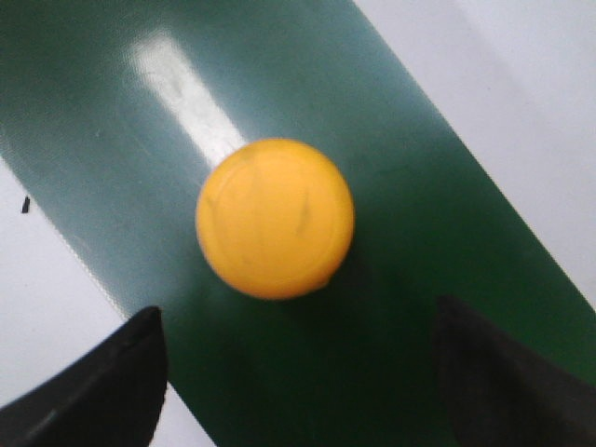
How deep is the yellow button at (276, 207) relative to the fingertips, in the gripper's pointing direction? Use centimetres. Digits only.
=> 0.8
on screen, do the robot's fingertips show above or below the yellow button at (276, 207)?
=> below
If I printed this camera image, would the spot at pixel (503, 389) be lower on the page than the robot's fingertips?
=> yes
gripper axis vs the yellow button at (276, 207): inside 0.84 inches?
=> no
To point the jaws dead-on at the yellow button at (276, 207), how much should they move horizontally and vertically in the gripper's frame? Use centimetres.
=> 0.8 left, 3.3 up
